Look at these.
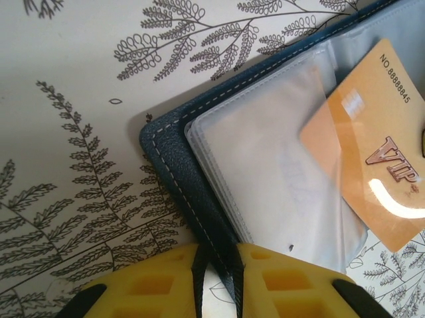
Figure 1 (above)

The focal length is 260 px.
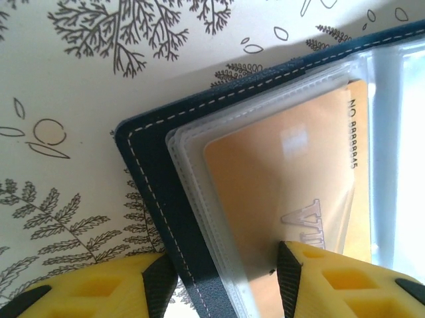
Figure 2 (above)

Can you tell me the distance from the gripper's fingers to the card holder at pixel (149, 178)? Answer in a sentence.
From the fingertips, the distance to the card holder at pixel (149, 178) comes to 40 mm.
